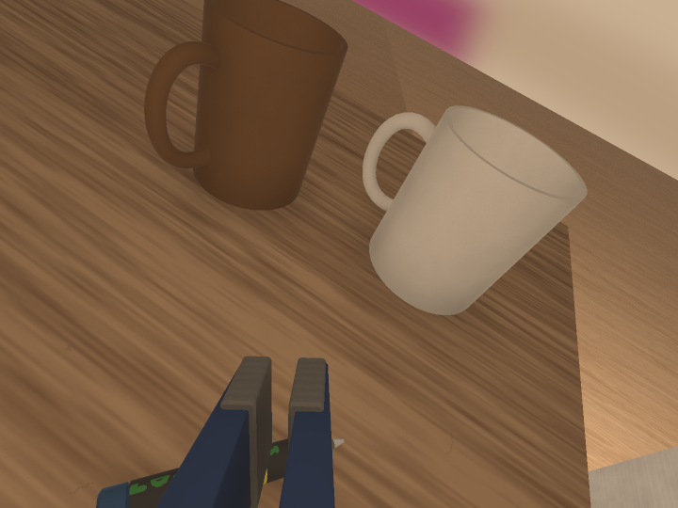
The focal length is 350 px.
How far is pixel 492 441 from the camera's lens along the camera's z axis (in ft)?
0.615

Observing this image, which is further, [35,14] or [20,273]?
[35,14]

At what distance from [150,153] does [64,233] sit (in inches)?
3.44

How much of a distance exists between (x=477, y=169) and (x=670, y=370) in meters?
1.736

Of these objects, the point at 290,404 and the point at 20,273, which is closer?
the point at 290,404

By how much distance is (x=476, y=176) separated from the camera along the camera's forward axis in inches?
6.77

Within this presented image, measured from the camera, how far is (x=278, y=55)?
17.2 centimetres

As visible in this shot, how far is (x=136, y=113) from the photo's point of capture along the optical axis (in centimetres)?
27.0

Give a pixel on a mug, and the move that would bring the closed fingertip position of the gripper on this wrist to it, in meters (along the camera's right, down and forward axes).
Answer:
(464, 206), offset (0.078, -0.059, 0.100)

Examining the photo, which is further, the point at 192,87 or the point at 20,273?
the point at 192,87

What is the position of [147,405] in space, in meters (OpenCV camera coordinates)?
(-0.079, 0.062, 0.144)

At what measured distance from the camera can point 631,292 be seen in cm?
164.1

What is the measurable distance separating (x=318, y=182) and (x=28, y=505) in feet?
0.799

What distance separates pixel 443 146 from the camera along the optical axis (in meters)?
0.185

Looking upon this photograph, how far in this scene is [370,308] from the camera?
0.220m

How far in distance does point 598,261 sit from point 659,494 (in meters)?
1.527

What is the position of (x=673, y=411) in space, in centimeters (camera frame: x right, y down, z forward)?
(112.7, 53.1, 118.0)

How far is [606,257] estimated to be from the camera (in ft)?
5.909
